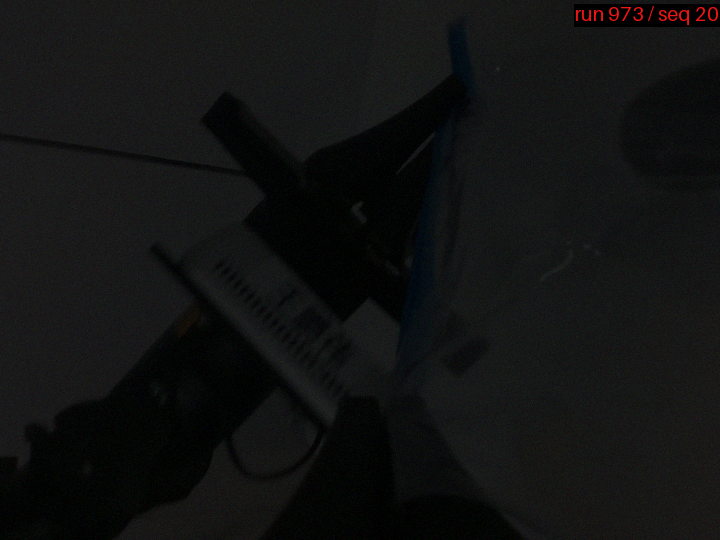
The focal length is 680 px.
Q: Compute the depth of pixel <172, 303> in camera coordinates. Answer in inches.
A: Approx. 33.8 inches
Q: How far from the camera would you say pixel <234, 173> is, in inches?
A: Approx. 32.7 inches
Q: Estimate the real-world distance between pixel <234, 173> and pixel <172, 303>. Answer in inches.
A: Approx. 7.1 inches
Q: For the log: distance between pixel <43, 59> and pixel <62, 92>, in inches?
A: Approx. 1.5 inches
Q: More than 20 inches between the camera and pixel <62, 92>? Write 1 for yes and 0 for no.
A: 1
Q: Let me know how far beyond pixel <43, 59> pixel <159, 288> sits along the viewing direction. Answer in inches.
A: Approx. 5.0 inches
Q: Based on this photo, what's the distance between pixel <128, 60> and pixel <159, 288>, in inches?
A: Approx. 10.6 inches
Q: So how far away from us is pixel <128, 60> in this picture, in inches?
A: Approx. 29.6 inches
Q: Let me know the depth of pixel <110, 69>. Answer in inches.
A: Approx. 29.4 inches
